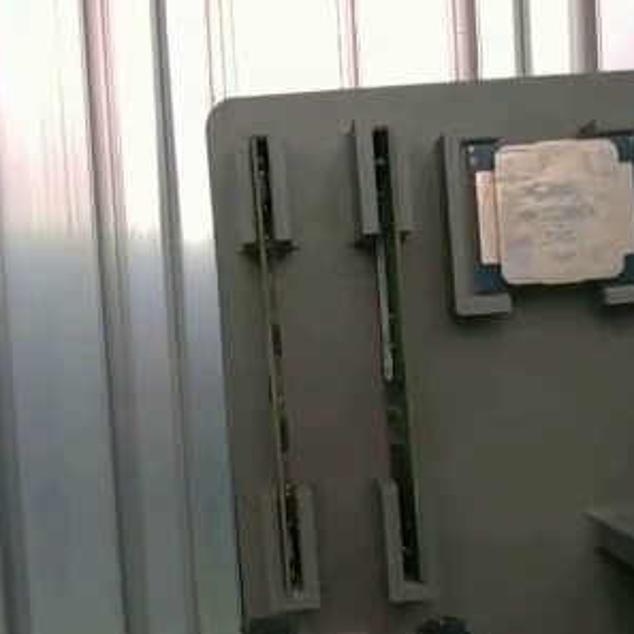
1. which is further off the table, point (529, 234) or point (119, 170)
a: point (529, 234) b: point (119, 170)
a: point (529, 234)
